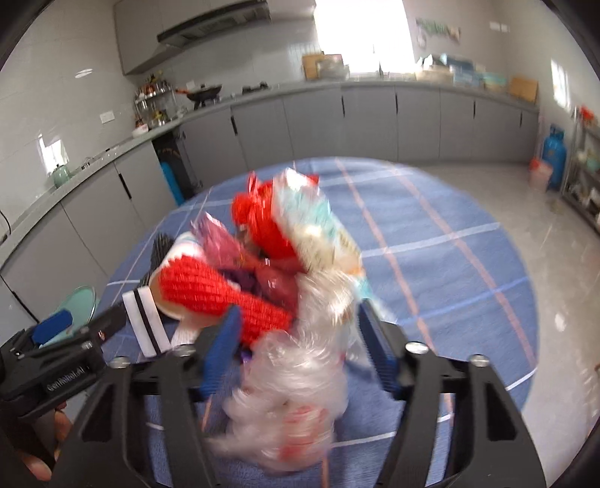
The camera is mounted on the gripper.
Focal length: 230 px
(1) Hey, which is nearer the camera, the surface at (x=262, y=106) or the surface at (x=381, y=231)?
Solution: the surface at (x=381, y=231)
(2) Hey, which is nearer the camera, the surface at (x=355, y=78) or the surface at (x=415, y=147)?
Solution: the surface at (x=355, y=78)
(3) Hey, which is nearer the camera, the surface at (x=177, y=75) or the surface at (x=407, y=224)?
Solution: the surface at (x=407, y=224)
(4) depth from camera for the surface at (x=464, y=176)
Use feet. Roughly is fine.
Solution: 5 feet
